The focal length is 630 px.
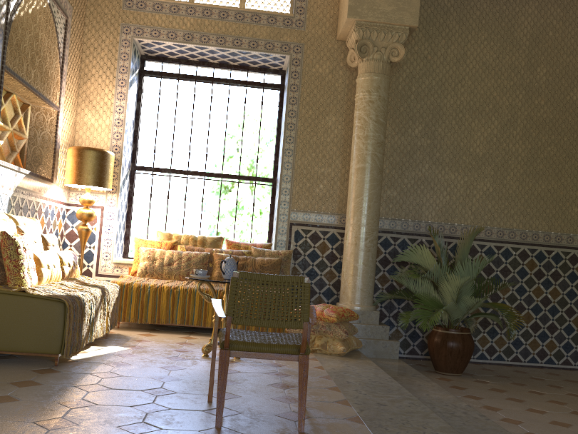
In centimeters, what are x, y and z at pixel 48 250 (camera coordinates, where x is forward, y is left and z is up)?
(836, 318, -44)

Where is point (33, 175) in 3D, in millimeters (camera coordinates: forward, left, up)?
(9087, 3655, 583)

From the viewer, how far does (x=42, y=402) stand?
5.12 m

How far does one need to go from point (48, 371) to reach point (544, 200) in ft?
30.5

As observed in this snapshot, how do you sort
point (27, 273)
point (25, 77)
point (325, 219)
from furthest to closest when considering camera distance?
point (325, 219) > point (25, 77) > point (27, 273)

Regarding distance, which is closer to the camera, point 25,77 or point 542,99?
point 25,77

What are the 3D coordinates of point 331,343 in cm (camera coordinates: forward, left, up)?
(889, -61, -179)

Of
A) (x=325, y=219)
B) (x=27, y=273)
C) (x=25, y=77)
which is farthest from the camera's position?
(x=325, y=219)

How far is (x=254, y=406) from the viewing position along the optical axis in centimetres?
555

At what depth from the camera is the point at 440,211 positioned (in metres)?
11.7

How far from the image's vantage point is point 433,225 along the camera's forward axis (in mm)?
11640

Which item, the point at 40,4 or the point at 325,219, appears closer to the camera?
the point at 40,4

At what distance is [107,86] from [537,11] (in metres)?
8.10

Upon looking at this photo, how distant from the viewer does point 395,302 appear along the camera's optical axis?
11.5 m

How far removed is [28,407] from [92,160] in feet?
18.9

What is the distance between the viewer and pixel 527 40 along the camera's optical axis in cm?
1198

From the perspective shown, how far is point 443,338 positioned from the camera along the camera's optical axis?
32.8 ft

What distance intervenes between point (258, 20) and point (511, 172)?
17.9ft

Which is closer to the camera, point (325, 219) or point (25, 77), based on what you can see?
point (25, 77)

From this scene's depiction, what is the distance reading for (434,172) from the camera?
11.7m

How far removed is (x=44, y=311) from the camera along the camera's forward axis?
6.52 meters

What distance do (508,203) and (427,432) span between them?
7.56 m

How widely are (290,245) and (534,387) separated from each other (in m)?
4.67
